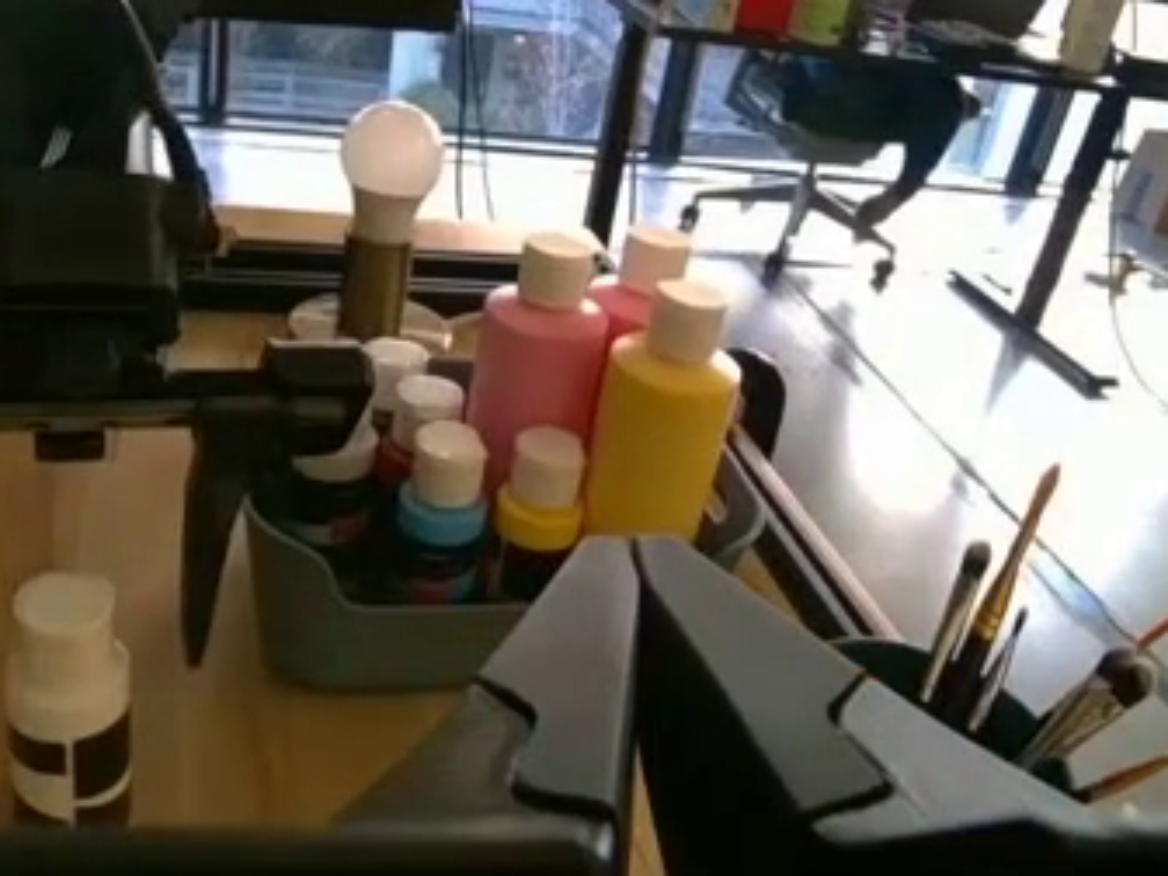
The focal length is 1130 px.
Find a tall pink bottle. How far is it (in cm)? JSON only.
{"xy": [544, 328], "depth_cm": 42.9}
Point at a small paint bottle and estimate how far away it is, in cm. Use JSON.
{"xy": [67, 658], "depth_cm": 30.6}
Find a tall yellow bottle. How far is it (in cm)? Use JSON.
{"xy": [669, 377], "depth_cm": 41.0}
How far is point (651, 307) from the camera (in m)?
0.41
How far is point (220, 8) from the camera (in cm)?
106.9
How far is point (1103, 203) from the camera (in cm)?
410.3
